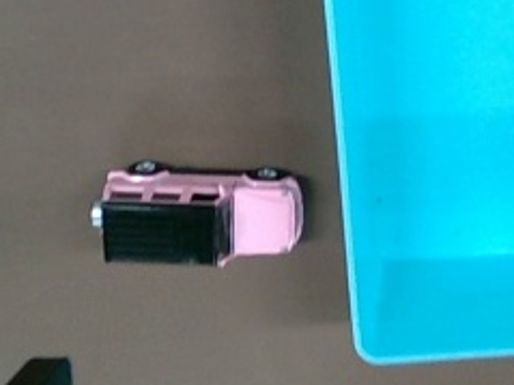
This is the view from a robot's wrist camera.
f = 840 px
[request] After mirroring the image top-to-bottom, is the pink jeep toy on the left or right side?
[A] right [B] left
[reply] B
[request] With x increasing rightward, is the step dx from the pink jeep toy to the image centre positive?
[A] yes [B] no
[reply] A
